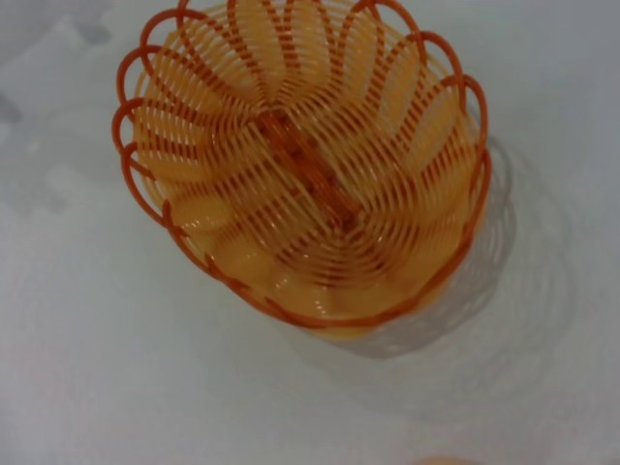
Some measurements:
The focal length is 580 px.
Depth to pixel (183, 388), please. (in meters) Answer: Maybe 0.256 m.
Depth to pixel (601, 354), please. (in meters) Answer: Maybe 0.236 m.
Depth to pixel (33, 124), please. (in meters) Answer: Maybe 0.339 m.
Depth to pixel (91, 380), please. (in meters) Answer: Maybe 0.264 m.
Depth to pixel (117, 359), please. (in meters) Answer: Maybe 0.266 m.
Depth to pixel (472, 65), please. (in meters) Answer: Maybe 0.309 m.
